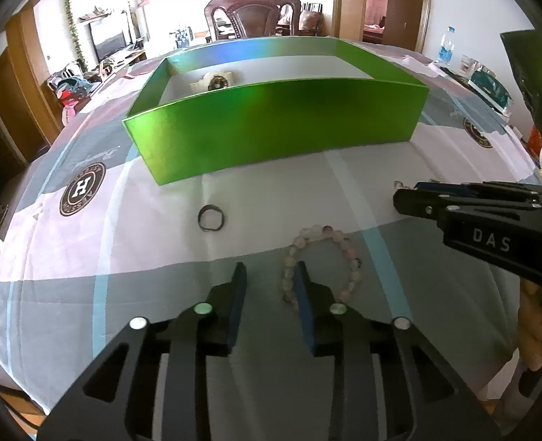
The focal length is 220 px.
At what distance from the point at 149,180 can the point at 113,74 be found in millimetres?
3837

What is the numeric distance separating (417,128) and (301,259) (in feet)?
0.810

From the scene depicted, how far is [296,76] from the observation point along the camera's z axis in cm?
29.8

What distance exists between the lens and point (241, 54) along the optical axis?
0.819 feet

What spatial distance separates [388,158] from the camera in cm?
18.8

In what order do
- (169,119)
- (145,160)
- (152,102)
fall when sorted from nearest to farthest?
(169,119) < (145,160) < (152,102)

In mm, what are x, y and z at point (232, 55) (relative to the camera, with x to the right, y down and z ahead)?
(-57, -243, 248)

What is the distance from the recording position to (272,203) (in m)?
0.161

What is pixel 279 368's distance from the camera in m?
0.101

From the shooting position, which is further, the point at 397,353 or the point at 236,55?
the point at 236,55

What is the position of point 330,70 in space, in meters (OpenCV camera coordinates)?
(0.103, -0.254, 0.295)

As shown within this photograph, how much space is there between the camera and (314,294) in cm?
9.0

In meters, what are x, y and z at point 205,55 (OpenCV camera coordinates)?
(-0.096, -0.238, 0.237)

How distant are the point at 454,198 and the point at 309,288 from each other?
9.2 cm

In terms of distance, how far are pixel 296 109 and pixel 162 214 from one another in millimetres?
133

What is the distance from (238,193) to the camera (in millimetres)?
168

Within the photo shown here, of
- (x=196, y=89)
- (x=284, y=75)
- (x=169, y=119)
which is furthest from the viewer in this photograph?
(x=284, y=75)

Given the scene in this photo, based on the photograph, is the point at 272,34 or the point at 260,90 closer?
the point at 260,90

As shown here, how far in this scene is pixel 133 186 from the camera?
0.581 ft

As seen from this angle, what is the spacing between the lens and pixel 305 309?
0.287 ft

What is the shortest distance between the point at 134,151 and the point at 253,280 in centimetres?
20.6

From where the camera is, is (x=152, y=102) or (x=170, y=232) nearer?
(x=170, y=232)

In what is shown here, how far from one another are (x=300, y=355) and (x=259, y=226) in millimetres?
89
